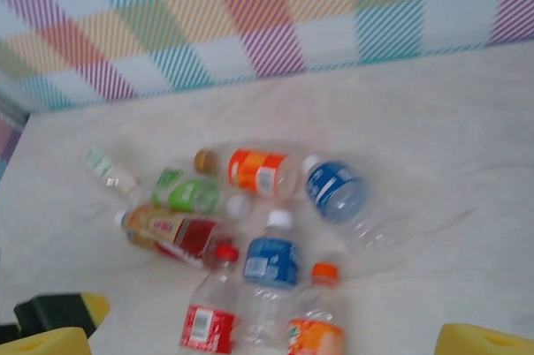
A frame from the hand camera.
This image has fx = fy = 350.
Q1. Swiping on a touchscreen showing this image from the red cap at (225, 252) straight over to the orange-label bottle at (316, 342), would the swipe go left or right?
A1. Right

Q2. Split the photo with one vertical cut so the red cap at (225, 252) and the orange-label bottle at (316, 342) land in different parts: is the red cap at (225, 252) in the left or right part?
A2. Left

